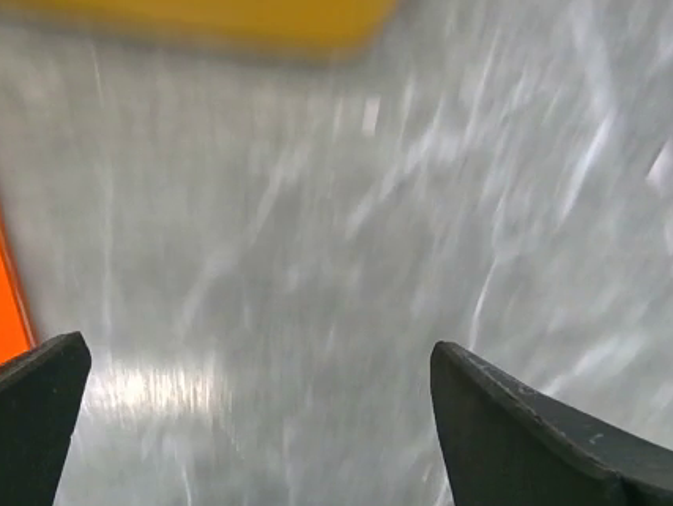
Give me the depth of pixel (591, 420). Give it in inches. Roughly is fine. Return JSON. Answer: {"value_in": 4}
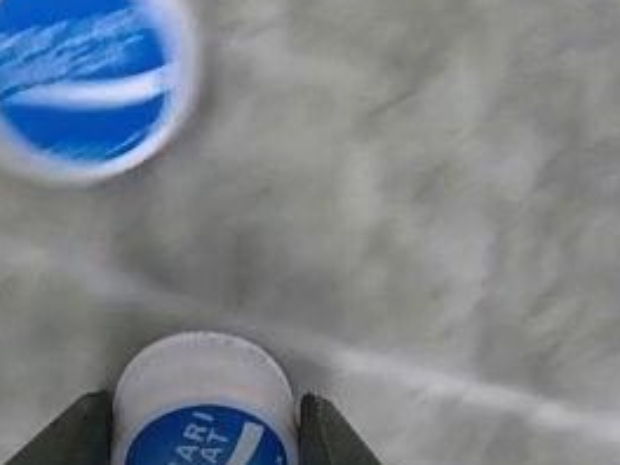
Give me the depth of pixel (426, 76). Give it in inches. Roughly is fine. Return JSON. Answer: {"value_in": 5}
